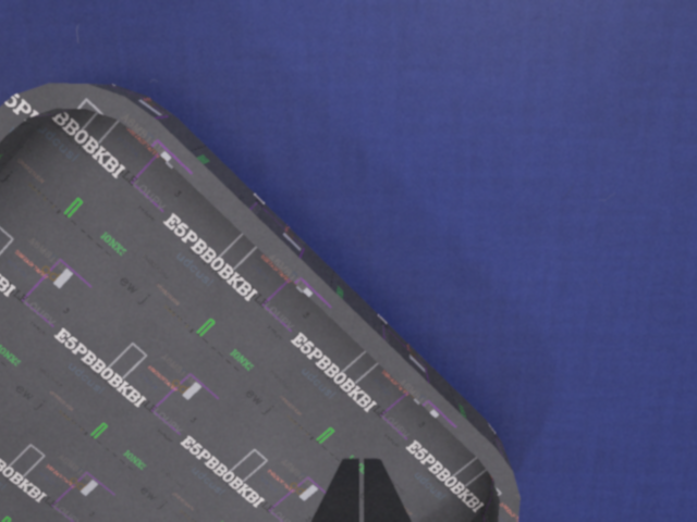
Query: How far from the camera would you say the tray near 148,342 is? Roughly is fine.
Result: It's roughly 24 centimetres from the lens.
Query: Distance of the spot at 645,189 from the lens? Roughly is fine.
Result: That's 22 centimetres.
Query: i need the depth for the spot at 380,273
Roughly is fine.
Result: Somewhere near 23 centimetres.
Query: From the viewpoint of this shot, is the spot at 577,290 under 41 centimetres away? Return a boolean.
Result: true
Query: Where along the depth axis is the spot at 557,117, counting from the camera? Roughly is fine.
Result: I'd say 22 centimetres.
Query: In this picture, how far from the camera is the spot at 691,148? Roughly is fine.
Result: I'd say 22 centimetres.
